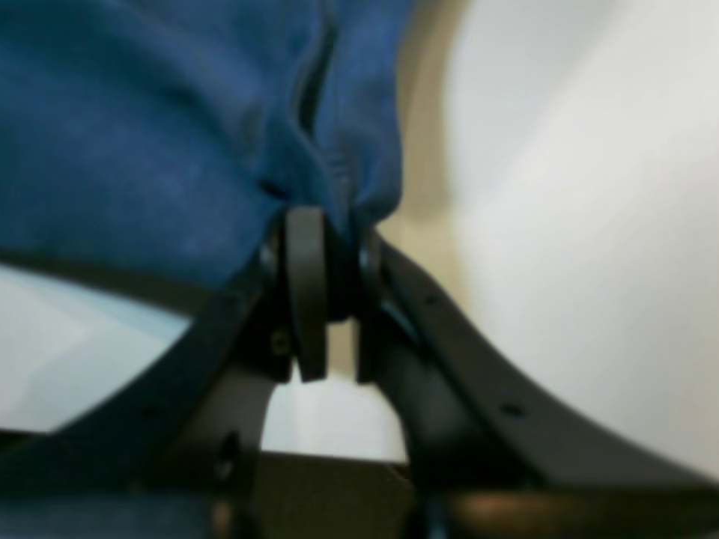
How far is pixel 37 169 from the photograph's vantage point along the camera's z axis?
0.468 feet

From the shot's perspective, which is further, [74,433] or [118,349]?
[118,349]

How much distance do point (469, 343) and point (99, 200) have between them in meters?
0.142

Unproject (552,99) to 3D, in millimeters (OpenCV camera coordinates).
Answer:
(84, -75, 185)

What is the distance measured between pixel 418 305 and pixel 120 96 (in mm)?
138

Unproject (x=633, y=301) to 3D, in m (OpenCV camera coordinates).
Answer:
(0.119, 0.014, 0.185)

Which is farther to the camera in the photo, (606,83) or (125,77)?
(606,83)

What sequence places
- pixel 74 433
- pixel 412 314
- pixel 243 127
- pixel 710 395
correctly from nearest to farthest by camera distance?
pixel 74 433, pixel 412 314, pixel 243 127, pixel 710 395

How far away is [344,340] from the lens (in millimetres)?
164

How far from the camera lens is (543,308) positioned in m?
0.178

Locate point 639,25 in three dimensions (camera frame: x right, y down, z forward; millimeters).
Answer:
(128, -112, 195)

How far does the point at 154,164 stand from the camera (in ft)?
0.484

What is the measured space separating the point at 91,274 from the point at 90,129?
54mm

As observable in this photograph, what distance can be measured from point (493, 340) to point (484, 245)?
0.040 m

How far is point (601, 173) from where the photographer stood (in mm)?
187

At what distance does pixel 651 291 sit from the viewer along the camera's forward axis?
0.187 metres

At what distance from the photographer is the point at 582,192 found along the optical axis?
18.5 centimetres

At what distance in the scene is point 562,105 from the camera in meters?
0.186

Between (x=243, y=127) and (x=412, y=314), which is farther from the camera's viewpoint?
(x=243, y=127)

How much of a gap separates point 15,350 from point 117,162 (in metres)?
0.080

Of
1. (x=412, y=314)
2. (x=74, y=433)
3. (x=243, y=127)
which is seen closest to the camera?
(x=74, y=433)

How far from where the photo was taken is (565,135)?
0.185 meters

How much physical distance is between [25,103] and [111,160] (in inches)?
1.46
